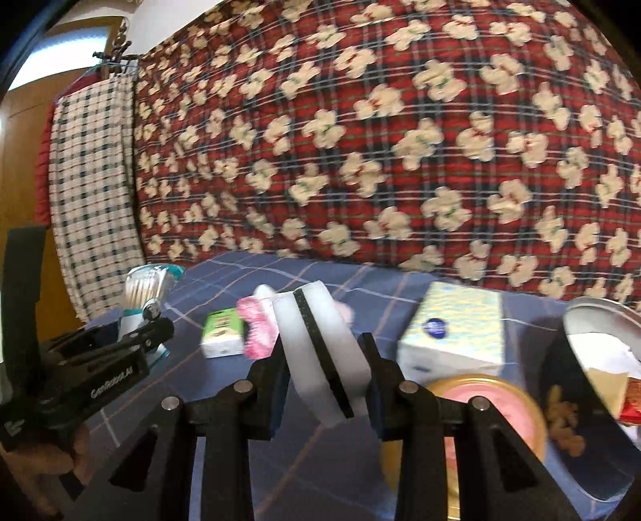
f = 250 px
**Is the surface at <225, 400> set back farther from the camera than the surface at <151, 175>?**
no

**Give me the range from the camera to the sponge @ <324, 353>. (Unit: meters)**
around 0.085 m

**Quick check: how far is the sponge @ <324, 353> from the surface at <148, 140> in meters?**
around 0.971 m

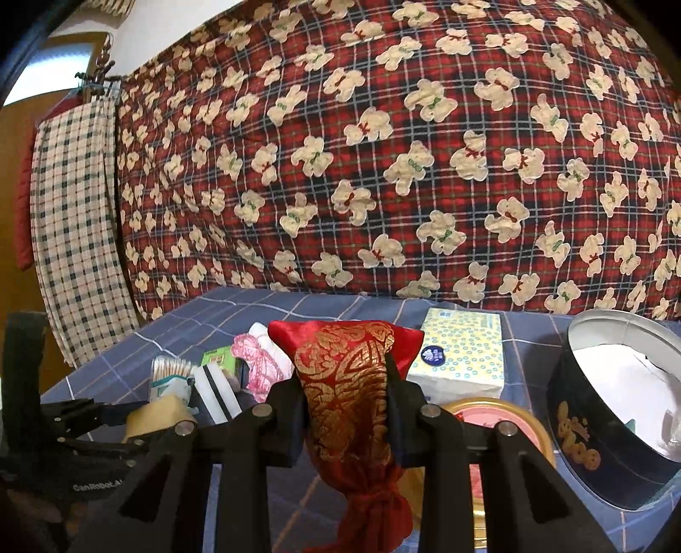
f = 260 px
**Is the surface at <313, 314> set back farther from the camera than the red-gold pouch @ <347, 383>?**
yes

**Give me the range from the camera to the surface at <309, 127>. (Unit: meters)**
around 0.371 m

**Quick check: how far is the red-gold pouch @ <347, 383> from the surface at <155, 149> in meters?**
around 0.783 m

